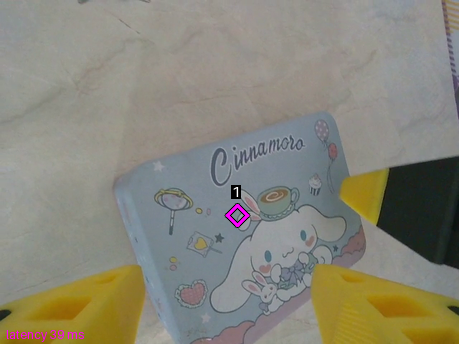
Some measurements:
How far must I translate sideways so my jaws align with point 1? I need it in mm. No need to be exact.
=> 7 mm right
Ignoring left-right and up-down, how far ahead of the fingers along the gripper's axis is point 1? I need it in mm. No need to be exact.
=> 79 mm
